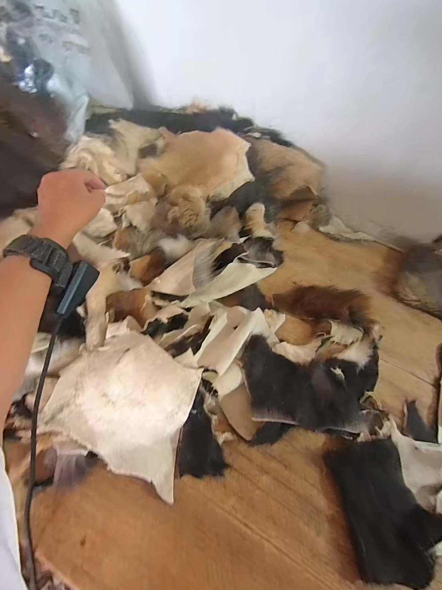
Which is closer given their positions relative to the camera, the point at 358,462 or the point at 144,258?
the point at 358,462

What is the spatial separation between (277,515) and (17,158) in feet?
2.06

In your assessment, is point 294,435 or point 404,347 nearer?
point 294,435

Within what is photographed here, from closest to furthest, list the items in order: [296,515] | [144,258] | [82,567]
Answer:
[82,567] → [296,515] → [144,258]

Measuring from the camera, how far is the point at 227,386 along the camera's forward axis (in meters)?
0.36

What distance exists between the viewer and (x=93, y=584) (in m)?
0.27

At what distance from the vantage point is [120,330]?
0.35 metres

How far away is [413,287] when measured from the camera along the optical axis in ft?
1.61

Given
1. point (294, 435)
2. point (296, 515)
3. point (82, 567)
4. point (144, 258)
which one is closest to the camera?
point (82, 567)

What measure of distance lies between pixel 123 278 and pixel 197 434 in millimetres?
255

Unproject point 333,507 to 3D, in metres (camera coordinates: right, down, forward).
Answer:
(0.140, 0.264, 0.323)

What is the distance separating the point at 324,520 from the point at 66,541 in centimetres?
29.8

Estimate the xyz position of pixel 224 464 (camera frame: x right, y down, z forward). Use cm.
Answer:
(0.4, 21.9, 33.6)

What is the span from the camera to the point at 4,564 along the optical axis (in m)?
0.15

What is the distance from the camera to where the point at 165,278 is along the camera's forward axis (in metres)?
0.42

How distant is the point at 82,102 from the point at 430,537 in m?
0.82

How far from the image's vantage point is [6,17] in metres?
0.37

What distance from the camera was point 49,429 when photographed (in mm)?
305

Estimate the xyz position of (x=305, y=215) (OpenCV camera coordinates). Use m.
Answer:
(0.190, -0.178, 0.583)

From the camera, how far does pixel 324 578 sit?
292mm

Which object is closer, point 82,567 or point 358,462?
point 82,567

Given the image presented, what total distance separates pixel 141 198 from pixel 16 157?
0.20m

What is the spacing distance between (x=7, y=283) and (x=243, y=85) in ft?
2.26
